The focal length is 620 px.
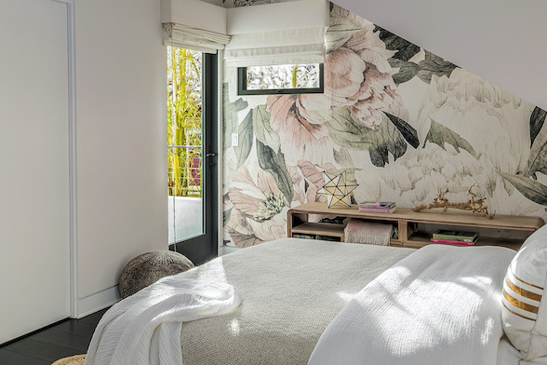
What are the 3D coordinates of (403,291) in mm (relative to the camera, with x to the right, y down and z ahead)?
(459, 384, 2272)

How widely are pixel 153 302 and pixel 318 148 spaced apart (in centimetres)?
298

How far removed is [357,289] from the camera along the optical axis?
8.15 ft

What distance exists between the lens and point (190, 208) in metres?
5.23

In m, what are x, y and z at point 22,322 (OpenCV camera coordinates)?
(-1.49, 0.82, 3.65)

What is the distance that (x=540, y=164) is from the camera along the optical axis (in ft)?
14.0

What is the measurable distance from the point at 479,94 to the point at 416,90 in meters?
0.45

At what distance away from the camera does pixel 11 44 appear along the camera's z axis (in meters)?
3.43

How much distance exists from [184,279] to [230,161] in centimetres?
289

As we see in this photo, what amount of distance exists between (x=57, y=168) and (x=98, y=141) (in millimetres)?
369

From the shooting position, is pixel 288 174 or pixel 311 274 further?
pixel 288 174

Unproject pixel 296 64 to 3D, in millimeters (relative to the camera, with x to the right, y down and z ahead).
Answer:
(184, -984, 5069)

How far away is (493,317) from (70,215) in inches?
109

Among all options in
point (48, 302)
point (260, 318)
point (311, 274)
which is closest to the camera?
point (260, 318)

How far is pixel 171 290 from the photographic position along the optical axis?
2.41 m

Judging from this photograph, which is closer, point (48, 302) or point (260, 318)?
point (260, 318)

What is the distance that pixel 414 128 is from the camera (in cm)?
465

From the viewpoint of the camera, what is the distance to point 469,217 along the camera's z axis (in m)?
4.30

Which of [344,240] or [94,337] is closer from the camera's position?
[94,337]

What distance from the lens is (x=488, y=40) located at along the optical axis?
3493mm

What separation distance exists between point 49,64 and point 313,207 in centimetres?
223

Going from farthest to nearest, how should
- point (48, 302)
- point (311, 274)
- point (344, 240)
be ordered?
point (344, 240), point (48, 302), point (311, 274)

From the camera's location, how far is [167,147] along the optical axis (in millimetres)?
4821
